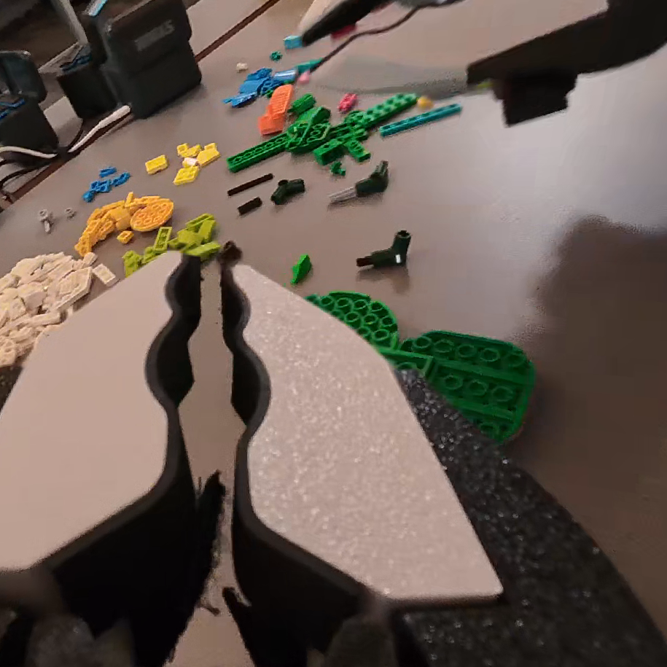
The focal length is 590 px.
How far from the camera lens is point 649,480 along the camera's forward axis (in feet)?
0.659

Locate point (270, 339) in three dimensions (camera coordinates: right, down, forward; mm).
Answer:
(-12, 1, 102)

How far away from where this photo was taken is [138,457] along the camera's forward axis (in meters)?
0.075

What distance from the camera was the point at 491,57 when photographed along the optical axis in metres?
0.201

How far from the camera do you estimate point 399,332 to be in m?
0.263

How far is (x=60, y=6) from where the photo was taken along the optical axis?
3587mm

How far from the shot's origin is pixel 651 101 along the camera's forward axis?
33.7 centimetres

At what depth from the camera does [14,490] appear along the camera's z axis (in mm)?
67

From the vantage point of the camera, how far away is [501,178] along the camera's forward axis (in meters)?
0.322

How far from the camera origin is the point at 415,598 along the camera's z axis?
67 mm
